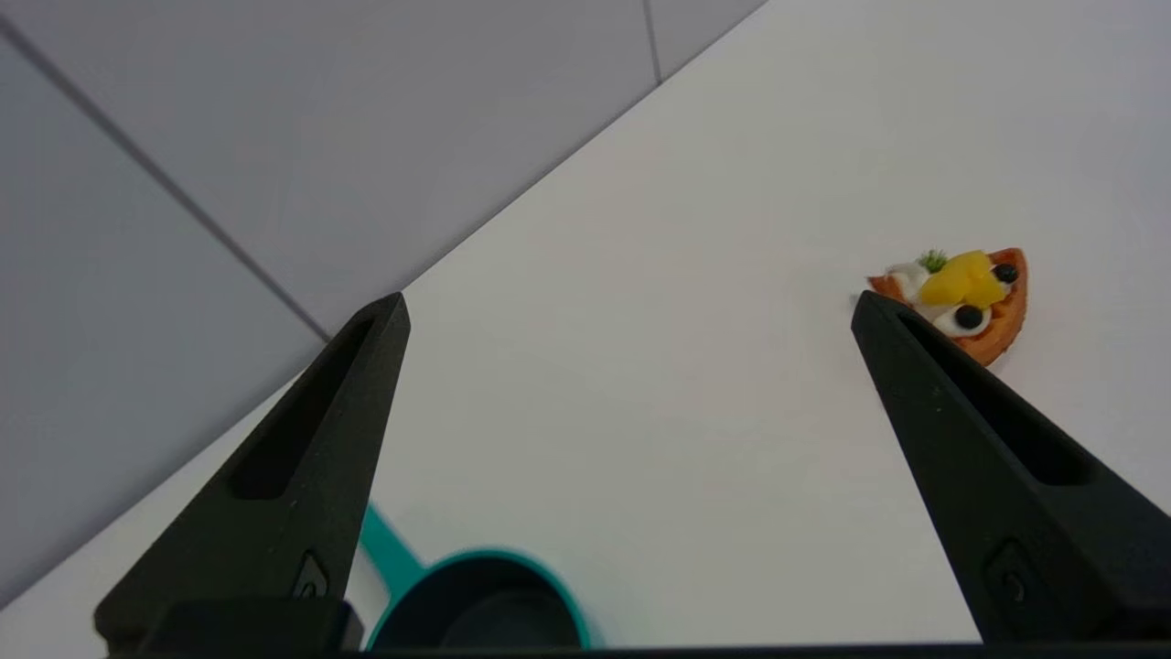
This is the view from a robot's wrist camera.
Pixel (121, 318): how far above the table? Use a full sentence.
Pixel (121, 318) is 12.4 cm above the table.

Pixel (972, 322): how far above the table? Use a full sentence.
Measured up from the table, pixel (972, 322) is at 4.4 cm.

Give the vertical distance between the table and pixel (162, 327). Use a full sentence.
Relative to the table, the height of pixel (162, 327) is 10.2 cm.

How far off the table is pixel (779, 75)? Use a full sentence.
Pixel (779, 75) is 0.0 cm above the table.

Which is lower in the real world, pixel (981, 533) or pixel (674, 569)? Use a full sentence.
Of pixel (981, 533) and pixel (674, 569), pixel (674, 569) is lower.

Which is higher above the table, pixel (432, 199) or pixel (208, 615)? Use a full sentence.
The one that's higher is pixel (208, 615).

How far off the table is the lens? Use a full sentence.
The lens's height over the table is 34.2 cm.

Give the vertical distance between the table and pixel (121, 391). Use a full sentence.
Pixel (121, 391) is 8.1 cm above the table.

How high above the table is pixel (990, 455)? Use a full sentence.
Relative to the table, the height of pixel (990, 455) is 25.8 cm.

